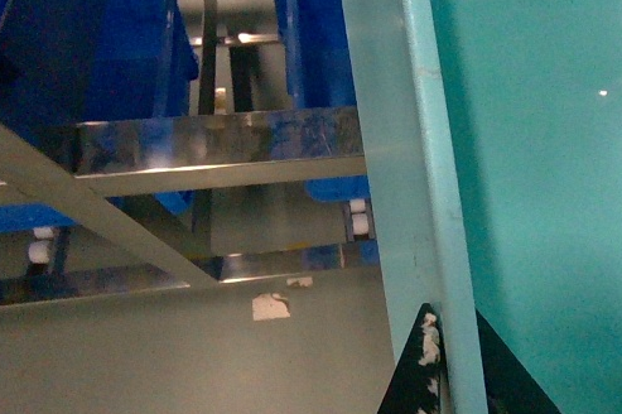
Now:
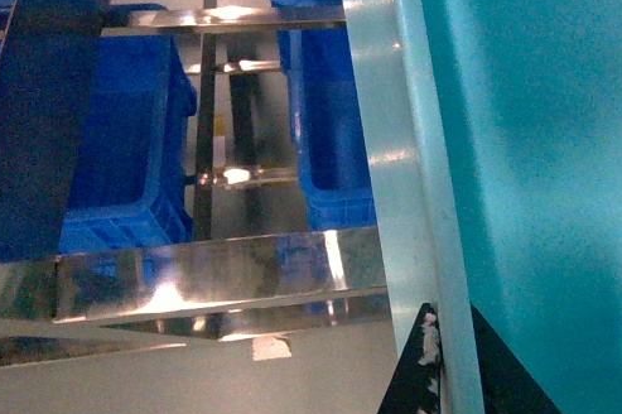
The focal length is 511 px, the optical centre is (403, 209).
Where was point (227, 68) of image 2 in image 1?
[228, 41]
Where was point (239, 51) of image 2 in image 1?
[238, 27]
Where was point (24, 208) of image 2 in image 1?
[48, 82]
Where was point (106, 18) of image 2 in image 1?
out of view
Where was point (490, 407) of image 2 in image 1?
on the gripper
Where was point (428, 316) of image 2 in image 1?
on the gripper
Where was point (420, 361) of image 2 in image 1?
on the gripper
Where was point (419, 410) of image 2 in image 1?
on the gripper
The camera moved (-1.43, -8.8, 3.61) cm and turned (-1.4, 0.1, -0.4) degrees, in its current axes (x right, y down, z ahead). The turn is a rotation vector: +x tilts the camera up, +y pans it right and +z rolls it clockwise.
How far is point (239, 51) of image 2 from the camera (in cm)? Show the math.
Match in image 1: (238, 27)
Lens distortion: small
Without the rotation = (238, 27) rotated by (1.4, -0.1, 0.4) degrees = (237, 12)
Parallax in y = 12 - 51 = -39 px
Pixels from centre = 12 - 209 = -197 px
Depth = (focal length · move down - pixels from centre · move ahead) / parallax = (511 · (-8.8) - (-197) · 3.61) / (-39) = (-4496.8 - (-711.17)) / (-39) = -3785.63 / (-39) = 97.1 cm
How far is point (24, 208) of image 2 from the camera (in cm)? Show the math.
Match in image 1: (48, 82)
Lens distortion: small
Without the rotation = (48, 82) rotated by (1.4, -0.1, 0.4) degrees = (45, 66)
Parallax in y = 66 - 208 = -142 px
Pixels from centre = 66 - 209 = -143 px
Depth = (focal length · move down - pixels from centre · move ahead) / parallax = (511 · (-8.8) - (-143) · 3.61) / (-142) = (-4496.8 - (-516.23)) / (-142) = -3980.57 / (-142) = 28.0 cm
